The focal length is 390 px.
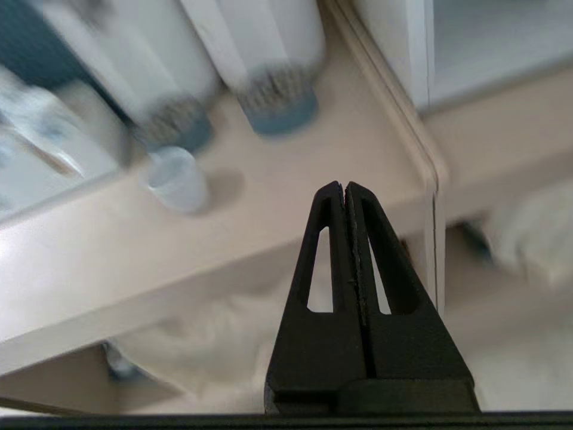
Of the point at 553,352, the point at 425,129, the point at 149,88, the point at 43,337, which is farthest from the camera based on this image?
the point at 553,352

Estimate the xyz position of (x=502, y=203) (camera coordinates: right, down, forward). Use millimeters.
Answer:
(311, -17, 536)

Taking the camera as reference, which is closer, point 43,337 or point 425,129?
point 425,129

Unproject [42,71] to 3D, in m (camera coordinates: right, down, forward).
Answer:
(-0.415, -0.244, 0.688)

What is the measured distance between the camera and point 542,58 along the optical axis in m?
0.497

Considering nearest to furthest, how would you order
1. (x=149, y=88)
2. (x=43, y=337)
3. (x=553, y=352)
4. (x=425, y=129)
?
(x=425, y=129) < (x=43, y=337) < (x=149, y=88) < (x=553, y=352)

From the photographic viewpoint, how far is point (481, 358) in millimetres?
1122

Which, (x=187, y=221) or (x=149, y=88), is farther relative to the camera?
(x=149, y=88)

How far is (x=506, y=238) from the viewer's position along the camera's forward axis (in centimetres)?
78.6

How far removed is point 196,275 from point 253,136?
0.246m

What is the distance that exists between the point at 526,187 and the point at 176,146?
52.7 centimetres

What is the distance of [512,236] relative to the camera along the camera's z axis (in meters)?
0.790

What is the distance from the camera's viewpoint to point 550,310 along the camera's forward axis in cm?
102.0

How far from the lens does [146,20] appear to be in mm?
597

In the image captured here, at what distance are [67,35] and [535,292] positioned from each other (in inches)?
41.58

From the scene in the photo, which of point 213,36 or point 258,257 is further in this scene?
point 213,36

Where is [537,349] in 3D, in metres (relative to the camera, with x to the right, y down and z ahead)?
(0.737, 0.395, 1.086)

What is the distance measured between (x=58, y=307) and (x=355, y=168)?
0.459 meters

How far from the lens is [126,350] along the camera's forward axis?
915 mm

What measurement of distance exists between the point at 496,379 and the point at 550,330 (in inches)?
8.64

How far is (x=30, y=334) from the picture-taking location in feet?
1.850

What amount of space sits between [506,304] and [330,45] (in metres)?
0.713

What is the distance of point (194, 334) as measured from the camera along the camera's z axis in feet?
2.934
